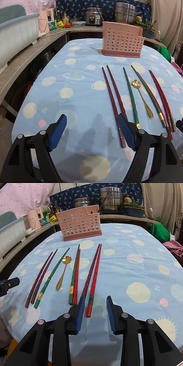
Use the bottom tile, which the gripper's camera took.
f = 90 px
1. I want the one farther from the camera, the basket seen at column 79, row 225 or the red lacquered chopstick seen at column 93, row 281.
the basket
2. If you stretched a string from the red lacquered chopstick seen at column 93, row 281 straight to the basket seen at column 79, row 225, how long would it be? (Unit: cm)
28 cm
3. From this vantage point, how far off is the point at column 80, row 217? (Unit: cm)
31 cm
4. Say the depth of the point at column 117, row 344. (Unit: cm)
9 cm
